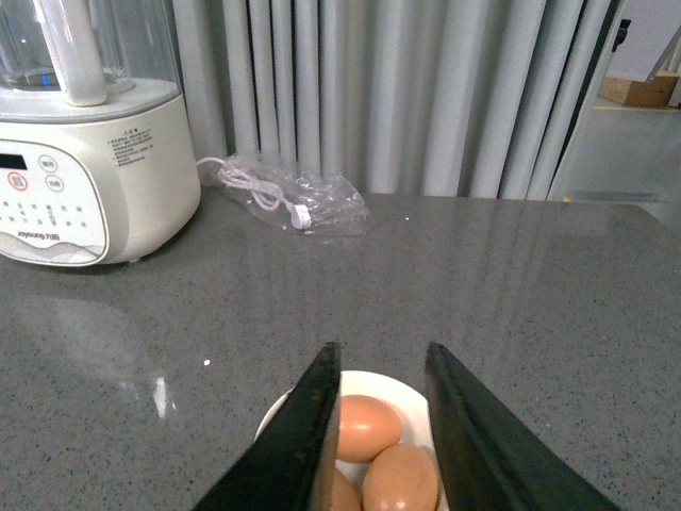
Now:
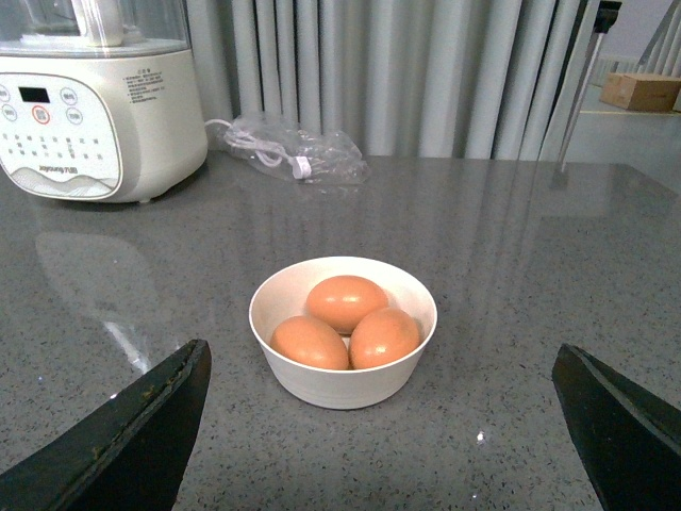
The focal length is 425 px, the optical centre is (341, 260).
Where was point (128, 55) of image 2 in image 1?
[113, 117]
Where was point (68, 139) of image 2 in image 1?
[49, 207]
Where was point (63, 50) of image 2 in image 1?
[41, 114]
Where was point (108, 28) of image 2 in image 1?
[90, 88]
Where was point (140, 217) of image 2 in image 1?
[129, 283]
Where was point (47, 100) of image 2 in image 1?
[24, 167]
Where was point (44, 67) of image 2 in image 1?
[20, 134]
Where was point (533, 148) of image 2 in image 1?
[543, 184]
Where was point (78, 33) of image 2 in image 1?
[57, 87]
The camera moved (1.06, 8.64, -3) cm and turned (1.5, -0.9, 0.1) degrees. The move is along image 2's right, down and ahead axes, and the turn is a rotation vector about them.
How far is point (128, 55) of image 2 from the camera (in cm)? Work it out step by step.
In image 1: (113, 117)
Lens distortion: small
With the camera's turn undone = (113, 117) rotated by (-1.5, 0.9, -0.1) degrees = (123, 131)
Disparity in y = 131 - 55 = 76 px
Pixels from centre = 131 - 260 = -129 px
Depth = (focal length * move down - pixels from centre * move ahead) / disparity = (425 * 8.64 - (-129) * (-3)) / 76 = (3672 - 387) / 76 = 3285 / 76 = 43.2 cm
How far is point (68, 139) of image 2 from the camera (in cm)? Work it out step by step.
In image 1: (49, 207)
Lens distortion: small
With the camera's turn undone = (49, 207) rotated by (-1.5, 0.9, -0.1) degrees = (59, 219)
Disparity in y = 219 - 139 = 80 px
Pixels from centre = 219 - 260 = -41 px
Depth = (focal length * move down - pixels from centre * move ahead) / disparity = (425 * 8.64 - (-41) * (-3)) / 80 = (3672 - 123) / 80 = 3549 / 80 = 44.4 cm
